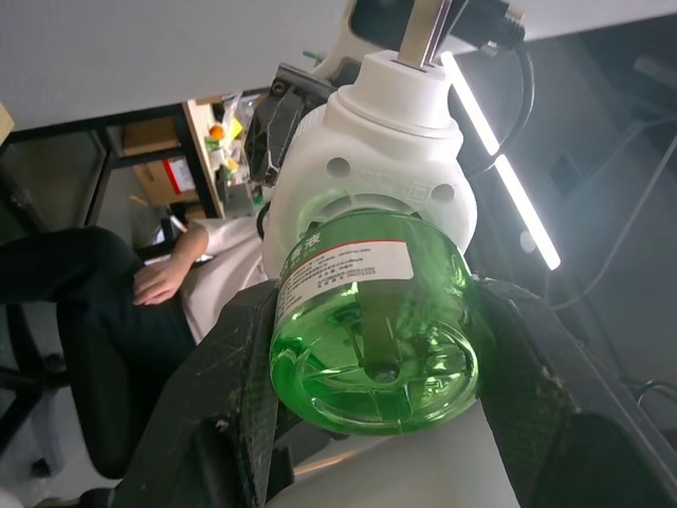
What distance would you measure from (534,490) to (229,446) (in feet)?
0.158

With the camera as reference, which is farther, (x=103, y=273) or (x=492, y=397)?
(x=103, y=273)

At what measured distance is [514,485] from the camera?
72 millimetres

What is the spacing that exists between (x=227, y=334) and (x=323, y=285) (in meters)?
0.020

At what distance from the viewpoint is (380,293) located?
0.234 ft

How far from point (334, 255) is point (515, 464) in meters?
0.049

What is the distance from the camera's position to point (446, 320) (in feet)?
0.238

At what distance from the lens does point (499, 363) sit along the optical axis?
7.6cm

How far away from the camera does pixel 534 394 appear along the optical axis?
0.066 meters

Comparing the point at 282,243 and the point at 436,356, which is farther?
the point at 282,243

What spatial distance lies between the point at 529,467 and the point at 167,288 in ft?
3.024

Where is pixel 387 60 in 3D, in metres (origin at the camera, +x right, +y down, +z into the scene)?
(0.011, -0.044, 0.096)

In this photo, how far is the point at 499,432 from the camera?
0.251 feet

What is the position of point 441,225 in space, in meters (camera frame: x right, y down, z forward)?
(0.025, -0.006, 0.103)

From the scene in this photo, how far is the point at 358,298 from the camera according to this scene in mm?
73

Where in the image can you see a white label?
(355, 266)

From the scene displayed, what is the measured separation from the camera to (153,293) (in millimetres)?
888

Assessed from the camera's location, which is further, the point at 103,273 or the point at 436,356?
the point at 103,273
